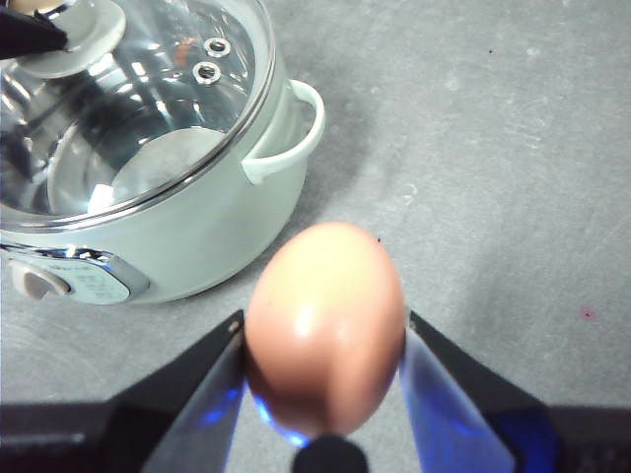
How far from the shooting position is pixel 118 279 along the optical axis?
282mm

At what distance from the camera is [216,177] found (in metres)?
0.262

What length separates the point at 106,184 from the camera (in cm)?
39.4

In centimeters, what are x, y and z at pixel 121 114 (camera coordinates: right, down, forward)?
(-18.7, -11.2, 41.4)

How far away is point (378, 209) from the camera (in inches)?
15.10

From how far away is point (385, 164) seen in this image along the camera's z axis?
40.4 cm

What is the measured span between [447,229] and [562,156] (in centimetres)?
12.2

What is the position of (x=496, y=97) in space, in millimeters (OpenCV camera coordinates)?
(164, -131, 423)

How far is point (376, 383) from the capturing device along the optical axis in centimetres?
10.2

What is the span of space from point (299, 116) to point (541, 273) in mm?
216

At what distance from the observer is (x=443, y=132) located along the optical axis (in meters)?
0.413

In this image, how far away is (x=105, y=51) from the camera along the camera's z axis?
26.5 cm

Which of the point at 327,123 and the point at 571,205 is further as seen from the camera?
the point at 327,123

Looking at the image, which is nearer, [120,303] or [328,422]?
[328,422]

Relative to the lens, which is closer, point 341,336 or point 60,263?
point 341,336

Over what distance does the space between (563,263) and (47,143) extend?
433mm

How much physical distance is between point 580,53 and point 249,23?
1.075ft

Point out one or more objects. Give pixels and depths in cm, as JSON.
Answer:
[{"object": "egg", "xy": [325, 325], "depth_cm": 9.9}]
